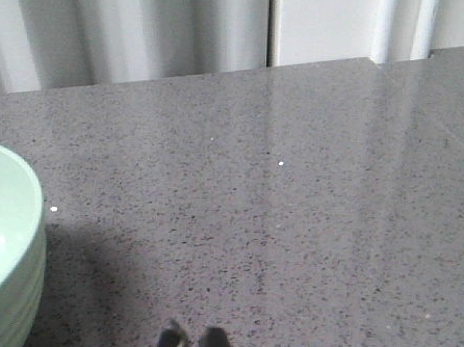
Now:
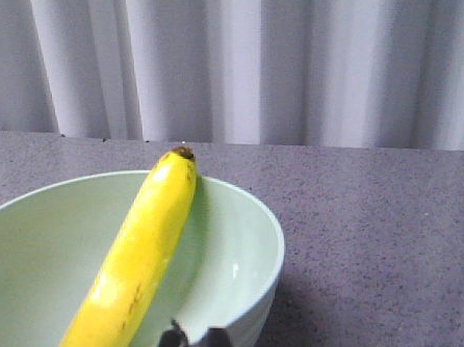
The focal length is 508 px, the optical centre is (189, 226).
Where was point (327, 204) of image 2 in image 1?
[117, 144]
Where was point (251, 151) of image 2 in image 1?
[31, 98]
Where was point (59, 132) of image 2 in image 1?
out of view
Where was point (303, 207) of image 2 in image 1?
[92, 152]
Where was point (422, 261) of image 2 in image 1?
[212, 186]
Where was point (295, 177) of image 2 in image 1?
[83, 120]
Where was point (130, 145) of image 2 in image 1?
out of view
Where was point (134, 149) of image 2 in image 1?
out of view
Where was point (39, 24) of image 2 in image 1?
out of view
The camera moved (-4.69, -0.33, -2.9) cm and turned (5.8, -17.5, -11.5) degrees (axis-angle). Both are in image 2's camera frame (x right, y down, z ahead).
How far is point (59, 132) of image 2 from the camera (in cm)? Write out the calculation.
In image 1: out of view, so can't triangulate
Depth ~ 76.1 cm
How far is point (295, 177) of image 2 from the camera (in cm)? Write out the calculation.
In image 1: (83, 120)
Lens distortion: small
Corrected for the turn = (83, 120) rotated by (-5.8, 17.5, 11.5) degrees = (257, 171)
Shift in x = 257 - 295 = -38 px
Pixels from centre = 257 - 189 = 68 px
Depth = (focal length * move right - pixels from centre * move ahead) / shift = (508 * (-4.69) - 68 * (-2.9)) / (-38) = (-2382.52 - (-197.2)) / (-38) = -2185.32 / (-38) = 57.5 cm
